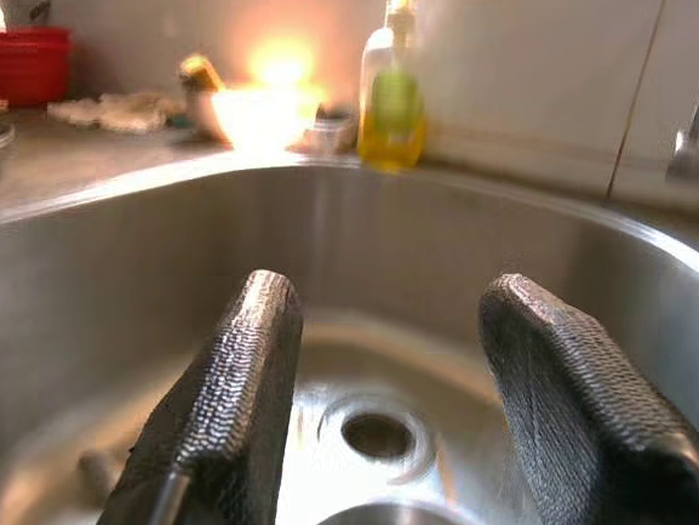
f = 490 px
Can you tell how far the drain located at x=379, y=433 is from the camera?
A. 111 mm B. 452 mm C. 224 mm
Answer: B.
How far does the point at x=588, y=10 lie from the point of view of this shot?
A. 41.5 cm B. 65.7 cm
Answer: A.
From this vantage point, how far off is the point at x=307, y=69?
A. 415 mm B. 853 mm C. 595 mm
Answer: C.
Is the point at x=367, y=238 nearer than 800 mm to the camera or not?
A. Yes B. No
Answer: A.
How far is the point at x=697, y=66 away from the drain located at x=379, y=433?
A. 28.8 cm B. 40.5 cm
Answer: B.
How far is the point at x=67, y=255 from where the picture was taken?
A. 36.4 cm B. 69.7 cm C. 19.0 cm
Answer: A.
